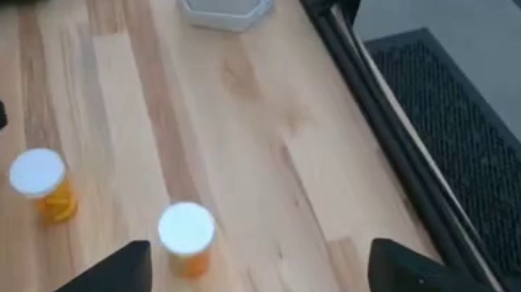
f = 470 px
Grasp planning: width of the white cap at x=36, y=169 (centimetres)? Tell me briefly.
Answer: Probably around 4.7cm.
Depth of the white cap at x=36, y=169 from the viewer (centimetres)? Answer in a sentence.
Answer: It's 40.0cm away.
